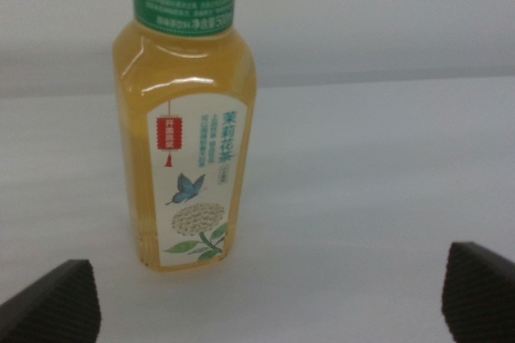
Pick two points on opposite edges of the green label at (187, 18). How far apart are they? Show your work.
Physical size ≈ 3.8 cm
Opposite edges: (136, 18), (232, 18)
Size in pixels = 232 - 136 = 96 px
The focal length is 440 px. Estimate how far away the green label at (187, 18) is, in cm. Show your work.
Distance from the camera = focal length · physical size / size in pixels = 440 · 3.8 / 96 = 17.4 cm
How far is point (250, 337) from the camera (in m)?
0.251
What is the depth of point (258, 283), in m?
0.276
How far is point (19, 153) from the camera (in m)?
0.326
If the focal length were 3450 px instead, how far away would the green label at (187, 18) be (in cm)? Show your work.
Distance from the camera = focal length · physical size / size in pixels = 3450 · 3.8 / 96 = 136.6 cm
